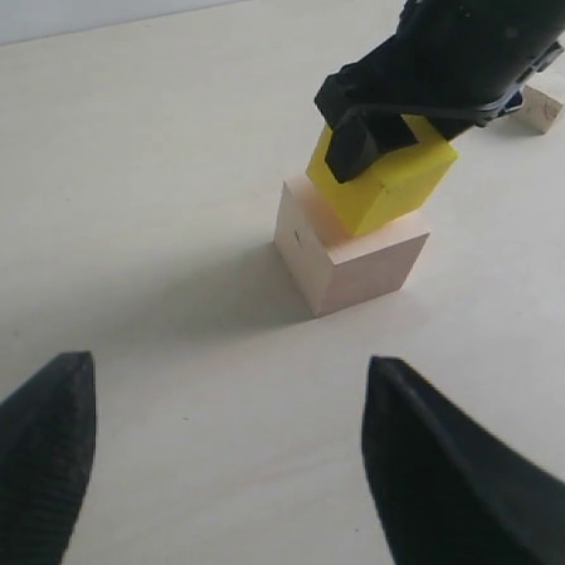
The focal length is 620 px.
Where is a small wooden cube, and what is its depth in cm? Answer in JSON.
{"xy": [340, 269], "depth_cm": 42.6}
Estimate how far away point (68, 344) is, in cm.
45.7
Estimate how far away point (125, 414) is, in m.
0.428
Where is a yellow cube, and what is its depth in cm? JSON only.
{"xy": [393, 188], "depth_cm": 37.6}
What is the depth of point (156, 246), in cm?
51.2
